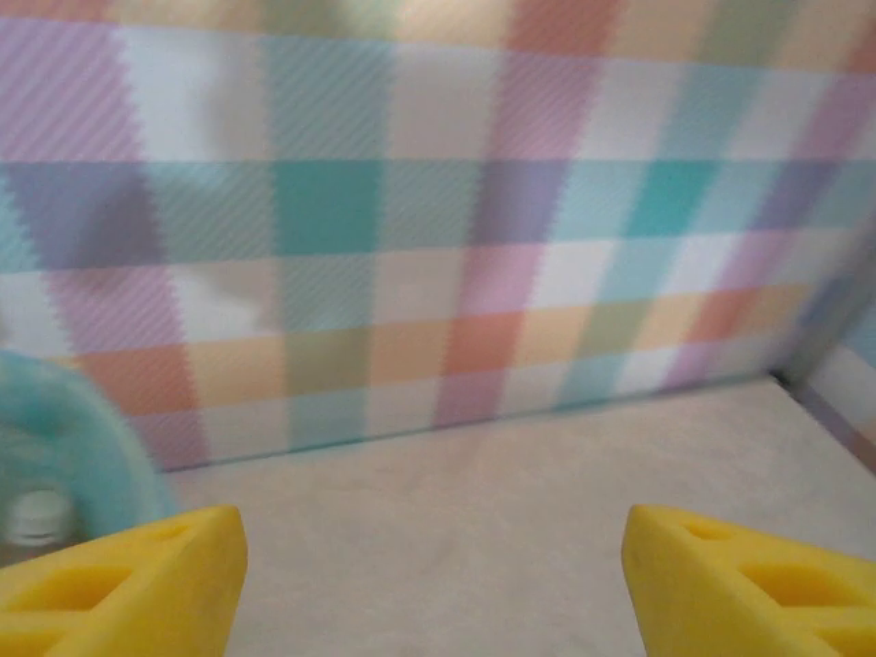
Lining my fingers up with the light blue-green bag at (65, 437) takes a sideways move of 20 cm left.
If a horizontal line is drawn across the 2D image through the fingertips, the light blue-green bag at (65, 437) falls above it.
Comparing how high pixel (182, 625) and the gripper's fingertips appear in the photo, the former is lower.
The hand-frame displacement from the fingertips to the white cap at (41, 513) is 24 cm left, 17 cm down and 17 cm forward.
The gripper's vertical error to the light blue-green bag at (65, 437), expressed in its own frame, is 11 cm down.
